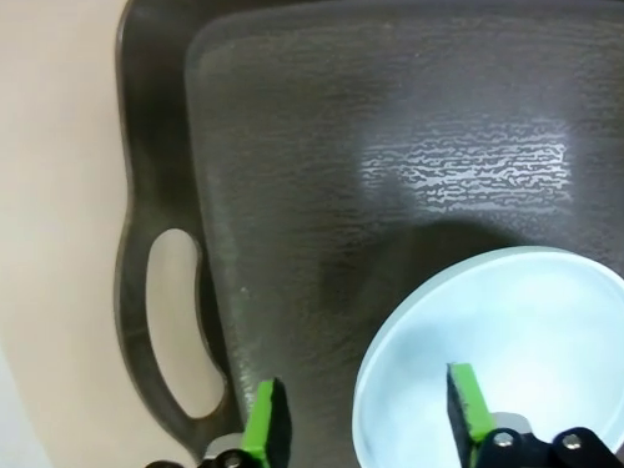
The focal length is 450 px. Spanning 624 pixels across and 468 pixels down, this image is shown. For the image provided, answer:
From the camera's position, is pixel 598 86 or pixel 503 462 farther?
pixel 598 86

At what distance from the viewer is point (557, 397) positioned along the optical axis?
0.532 ft

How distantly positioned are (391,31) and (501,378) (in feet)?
0.478

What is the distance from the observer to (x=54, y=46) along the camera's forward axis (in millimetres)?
162

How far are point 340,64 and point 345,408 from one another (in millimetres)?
153

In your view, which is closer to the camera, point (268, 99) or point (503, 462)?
point (503, 462)

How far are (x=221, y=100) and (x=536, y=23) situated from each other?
0.139 metres

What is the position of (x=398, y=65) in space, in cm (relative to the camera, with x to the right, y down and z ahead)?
(3.4, -6.8, 17.1)

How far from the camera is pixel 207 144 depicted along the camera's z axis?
0.176 m

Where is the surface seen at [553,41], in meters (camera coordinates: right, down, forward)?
(0.106, -0.085, 0.168)

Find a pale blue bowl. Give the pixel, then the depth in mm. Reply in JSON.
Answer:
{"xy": [513, 377], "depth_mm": 163}

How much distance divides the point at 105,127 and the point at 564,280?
0.623 feet

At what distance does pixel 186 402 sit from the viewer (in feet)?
0.650

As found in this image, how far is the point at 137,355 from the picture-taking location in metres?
0.192

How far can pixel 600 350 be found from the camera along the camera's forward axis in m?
0.154

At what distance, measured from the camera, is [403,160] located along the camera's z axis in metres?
0.180

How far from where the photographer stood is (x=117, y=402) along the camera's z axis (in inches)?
7.74
